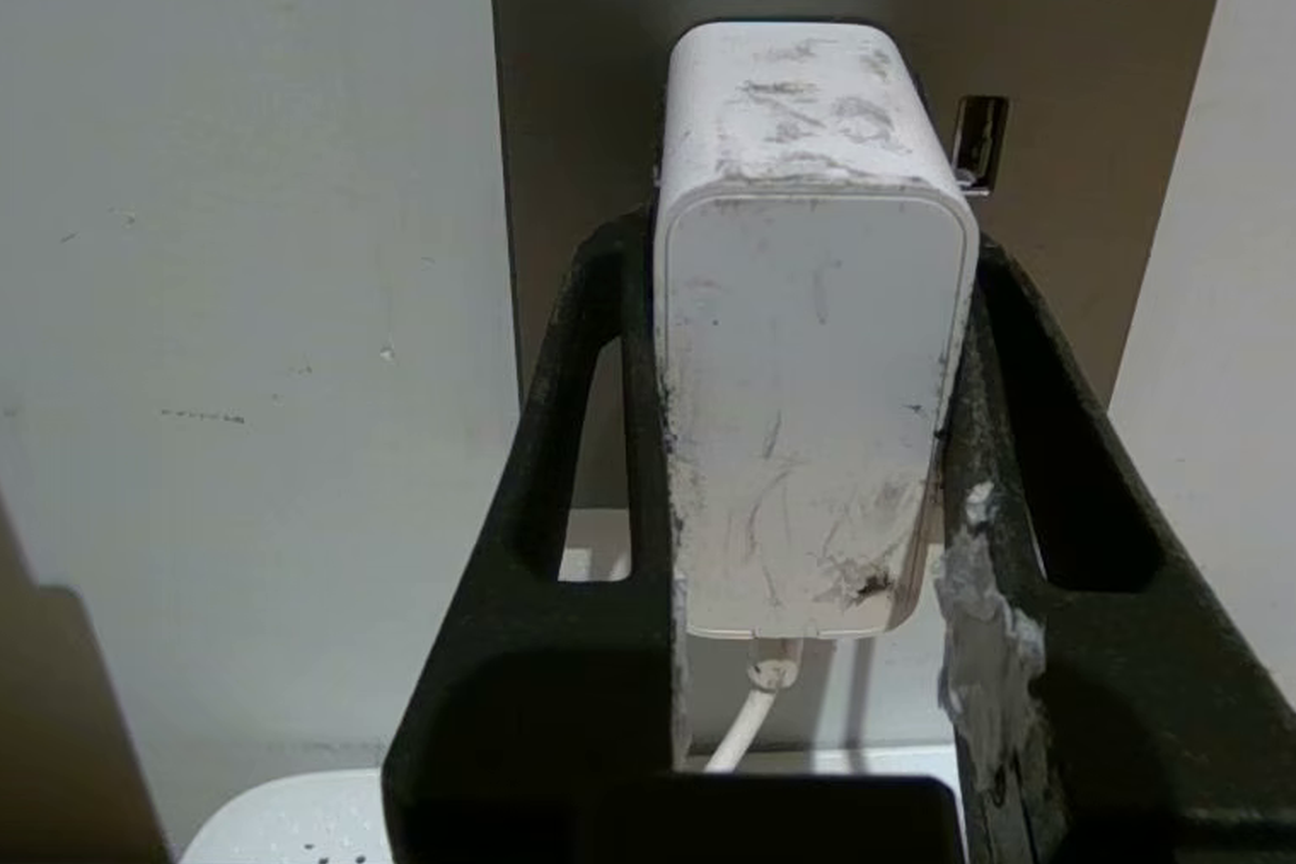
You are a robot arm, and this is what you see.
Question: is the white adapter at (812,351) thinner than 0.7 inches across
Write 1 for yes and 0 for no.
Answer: 0

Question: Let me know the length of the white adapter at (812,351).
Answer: 2.8 inches

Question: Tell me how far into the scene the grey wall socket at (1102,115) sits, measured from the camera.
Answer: 5.6 inches

